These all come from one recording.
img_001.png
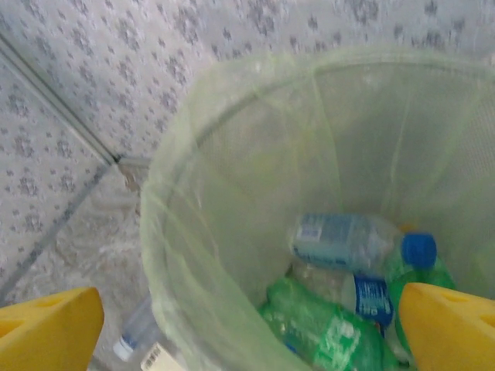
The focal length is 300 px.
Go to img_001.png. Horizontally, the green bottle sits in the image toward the right.
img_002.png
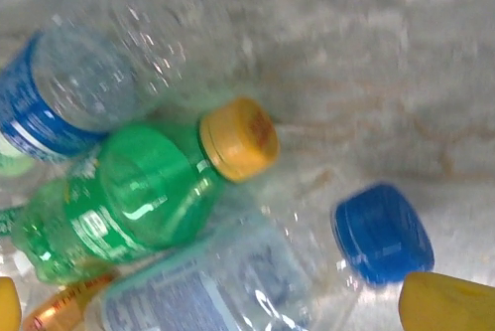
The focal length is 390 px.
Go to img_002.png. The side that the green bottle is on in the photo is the left.
